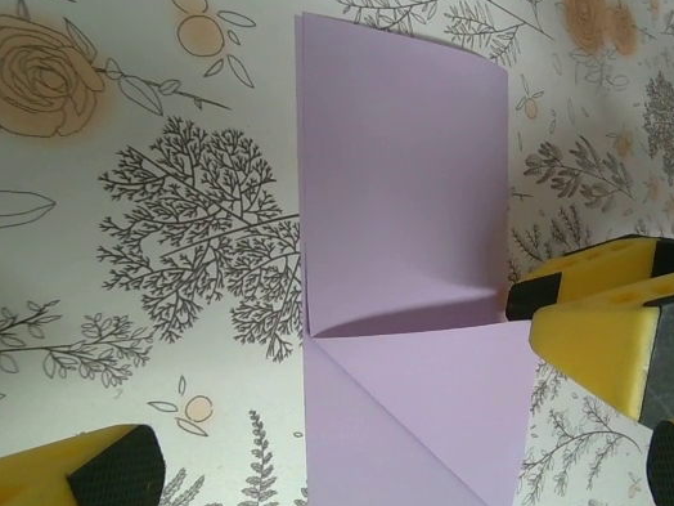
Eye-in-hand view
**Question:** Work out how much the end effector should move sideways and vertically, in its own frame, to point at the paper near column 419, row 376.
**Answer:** Right: 0.8 cm, then down: 5.0 cm

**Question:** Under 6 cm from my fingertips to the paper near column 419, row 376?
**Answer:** No

